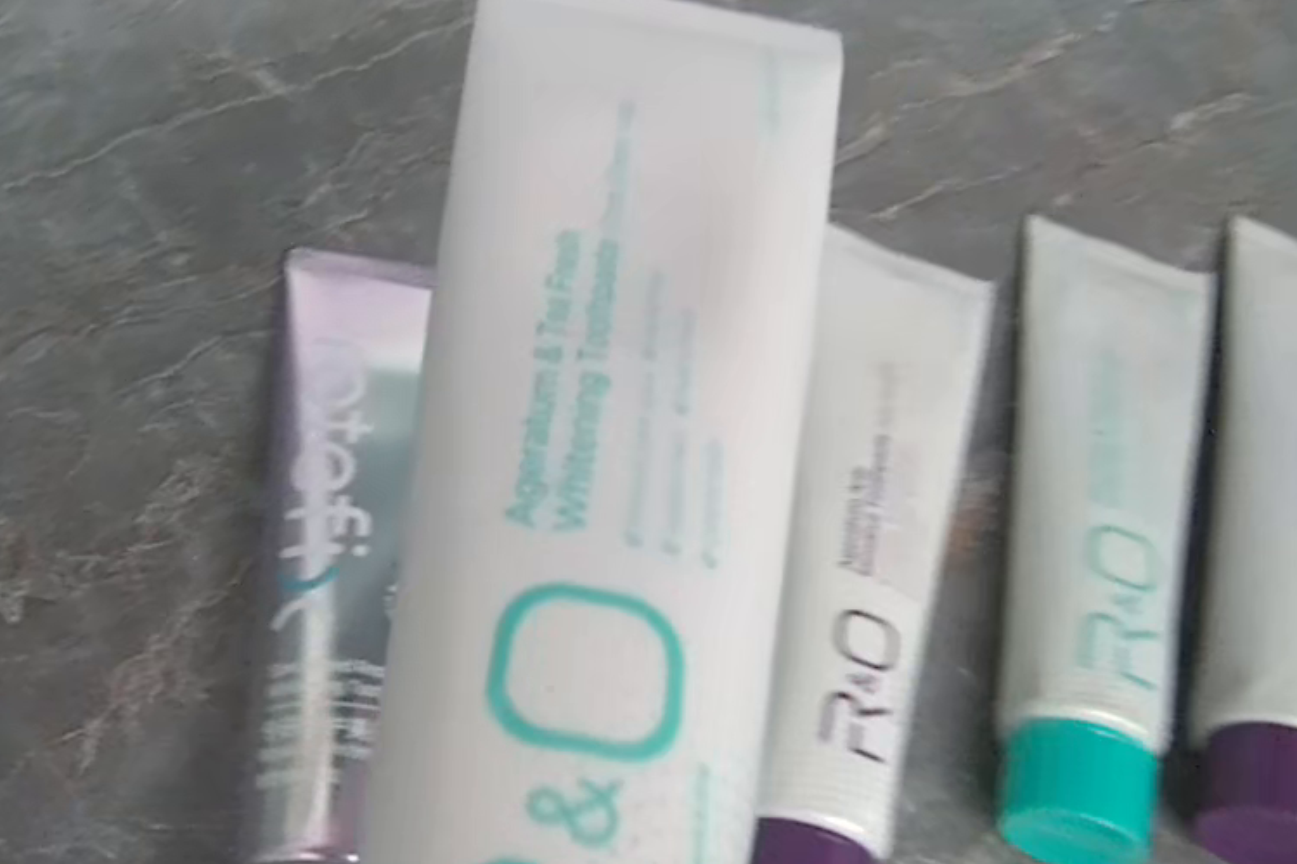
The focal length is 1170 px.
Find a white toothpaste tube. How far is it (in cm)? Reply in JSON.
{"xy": [1119, 314], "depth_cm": 29.1}
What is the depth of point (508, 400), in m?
0.091
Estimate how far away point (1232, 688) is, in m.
0.246
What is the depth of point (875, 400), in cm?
26.4
